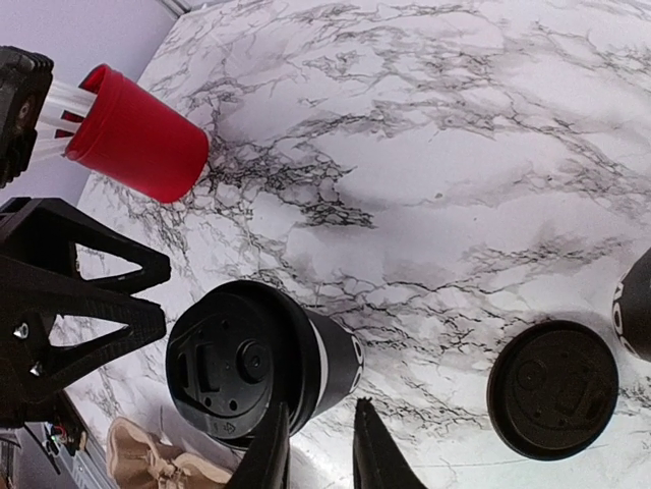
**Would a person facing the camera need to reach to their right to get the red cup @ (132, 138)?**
yes

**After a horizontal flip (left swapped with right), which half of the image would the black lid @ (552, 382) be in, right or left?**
left

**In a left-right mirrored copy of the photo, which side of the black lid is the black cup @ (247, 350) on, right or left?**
right

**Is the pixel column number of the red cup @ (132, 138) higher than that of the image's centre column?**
no

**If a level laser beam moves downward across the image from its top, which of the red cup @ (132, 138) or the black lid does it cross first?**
the red cup

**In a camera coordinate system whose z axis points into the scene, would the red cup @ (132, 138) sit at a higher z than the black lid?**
yes

